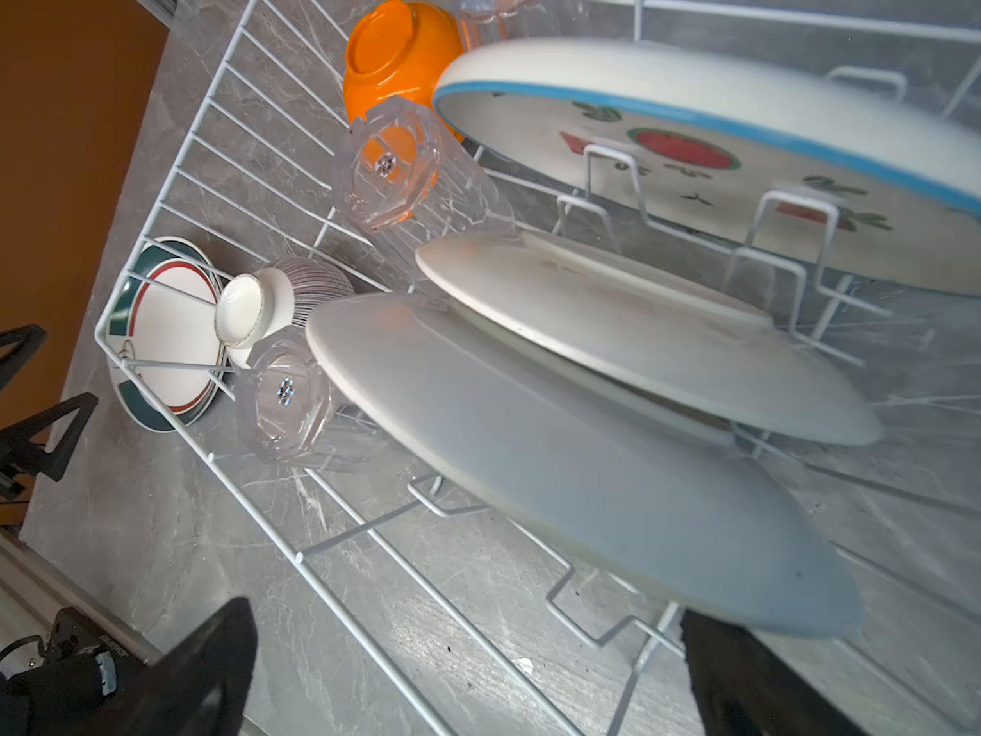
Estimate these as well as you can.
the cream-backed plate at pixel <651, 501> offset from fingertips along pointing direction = 5 mm
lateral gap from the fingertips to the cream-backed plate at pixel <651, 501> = Right by 38 mm
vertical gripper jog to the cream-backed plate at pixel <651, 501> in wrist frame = Up by 26 mm
